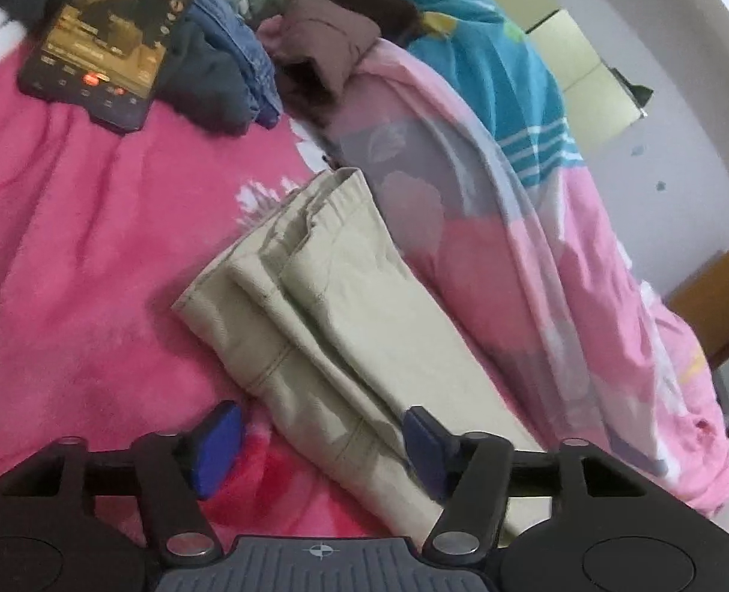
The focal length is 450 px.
How far is the point at column 591, row 193 from where the picture was taken (centimetres)? Leave out the unit.
56
Can you tell if the point at column 560, row 62 is more than 100 centimeters away from the camera?
Yes.
At what distance from the camera does the point at column 697, row 440 appear (centimetres)? Leave out the unit.
71
what is distance between the point at column 11, row 205 and the point at column 560, row 62
[centimetres] Leave out the unit.
251
I'd like the distance from the camera to the point at column 11, row 205. [centimetres] Leave out the unit.
12
Estimate, in the real 3D scene, the distance from the point at column 697, row 440 to the point at column 414, row 79. [centimetres] Leave out the unit.
87
what depth is the point at column 603, row 326 at
[centimetres] Leave out the unit.
52
Is the point at column 414, row 79 more distant from the camera than 23 centimeters?
Yes.
